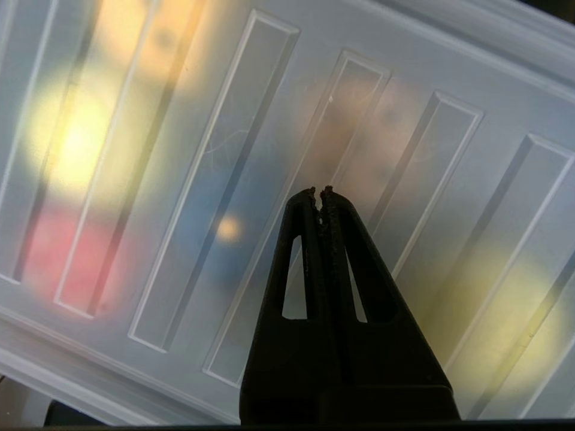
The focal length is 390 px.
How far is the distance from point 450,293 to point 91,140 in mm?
140

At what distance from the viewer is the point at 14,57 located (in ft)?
0.414

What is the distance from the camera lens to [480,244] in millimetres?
136

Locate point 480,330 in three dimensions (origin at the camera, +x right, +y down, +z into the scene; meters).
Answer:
(0.071, 0.042, 0.142)

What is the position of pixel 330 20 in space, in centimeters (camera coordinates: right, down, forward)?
(1.3, -6.1, 12.1)

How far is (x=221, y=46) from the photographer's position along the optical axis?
12.7 cm

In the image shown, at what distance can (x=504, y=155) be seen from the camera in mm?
128

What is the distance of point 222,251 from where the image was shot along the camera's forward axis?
14.6 centimetres

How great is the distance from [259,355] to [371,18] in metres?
0.103

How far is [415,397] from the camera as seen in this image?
0.068 metres

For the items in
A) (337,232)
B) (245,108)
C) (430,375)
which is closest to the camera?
(430,375)

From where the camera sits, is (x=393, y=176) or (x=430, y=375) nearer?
(x=430, y=375)

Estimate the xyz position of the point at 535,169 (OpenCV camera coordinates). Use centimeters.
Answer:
(8.1, -1.5, 12.7)

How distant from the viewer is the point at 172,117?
0.439 feet

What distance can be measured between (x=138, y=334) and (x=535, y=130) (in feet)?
0.525

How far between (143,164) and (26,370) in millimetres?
91

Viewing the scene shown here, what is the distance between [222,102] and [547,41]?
98 mm

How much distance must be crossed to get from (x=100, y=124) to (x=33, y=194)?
0.038 metres

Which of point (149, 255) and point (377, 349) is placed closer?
point (377, 349)

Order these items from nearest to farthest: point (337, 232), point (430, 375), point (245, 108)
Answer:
point (430, 375) < point (337, 232) < point (245, 108)

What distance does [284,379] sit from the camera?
0.240 feet

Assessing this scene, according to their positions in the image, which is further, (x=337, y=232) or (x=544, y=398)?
(x=544, y=398)

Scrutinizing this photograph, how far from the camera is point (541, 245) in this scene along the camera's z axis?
13.3cm
